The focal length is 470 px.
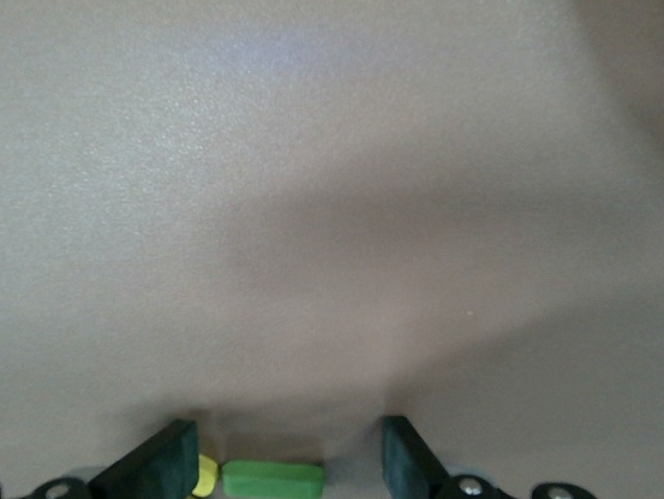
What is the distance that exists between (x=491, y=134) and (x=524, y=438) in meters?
0.09

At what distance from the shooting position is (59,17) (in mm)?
130

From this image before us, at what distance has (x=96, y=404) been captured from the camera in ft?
0.48

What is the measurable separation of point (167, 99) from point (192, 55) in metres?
0.01

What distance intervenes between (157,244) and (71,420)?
67 millimetres

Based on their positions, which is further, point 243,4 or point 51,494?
point 243,4

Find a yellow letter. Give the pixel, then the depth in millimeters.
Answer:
[208,477], 146 millimeters

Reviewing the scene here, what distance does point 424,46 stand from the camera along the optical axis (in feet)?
0.42

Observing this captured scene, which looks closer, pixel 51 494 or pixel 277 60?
pixel 51 494

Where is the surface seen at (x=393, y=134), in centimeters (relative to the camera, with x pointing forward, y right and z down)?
(13.1, 1.7, -3.2)

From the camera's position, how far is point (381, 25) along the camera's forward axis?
127mm

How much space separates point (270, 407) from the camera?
0.476 ft

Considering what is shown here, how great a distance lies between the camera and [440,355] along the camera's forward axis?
140mm

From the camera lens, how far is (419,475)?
0.368ft

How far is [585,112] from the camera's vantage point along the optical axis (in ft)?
0.42

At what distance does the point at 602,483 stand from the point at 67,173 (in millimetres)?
190

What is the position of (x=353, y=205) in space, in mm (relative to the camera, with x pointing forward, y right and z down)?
(134, 6, -13)
